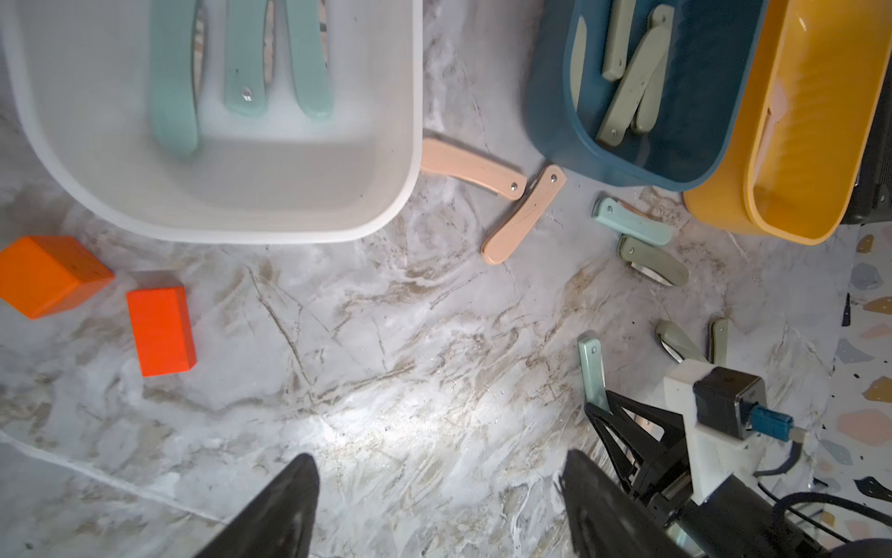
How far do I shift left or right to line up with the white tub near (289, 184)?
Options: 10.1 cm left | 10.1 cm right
10.1 cm left
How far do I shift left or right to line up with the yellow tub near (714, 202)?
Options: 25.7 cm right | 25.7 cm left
25.7 cm right
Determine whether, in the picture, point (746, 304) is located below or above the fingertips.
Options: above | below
above
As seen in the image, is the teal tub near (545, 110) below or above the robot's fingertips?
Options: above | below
above
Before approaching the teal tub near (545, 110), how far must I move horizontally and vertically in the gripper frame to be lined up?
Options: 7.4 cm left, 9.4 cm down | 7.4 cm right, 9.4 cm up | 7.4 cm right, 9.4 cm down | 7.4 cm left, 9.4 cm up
7.4 cm right, 9.4 cm up
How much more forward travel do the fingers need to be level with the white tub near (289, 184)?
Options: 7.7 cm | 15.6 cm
15.6 cm
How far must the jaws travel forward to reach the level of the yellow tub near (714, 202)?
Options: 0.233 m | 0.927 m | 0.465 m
0.233 m
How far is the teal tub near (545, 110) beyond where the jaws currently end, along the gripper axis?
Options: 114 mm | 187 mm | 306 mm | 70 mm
187 mm
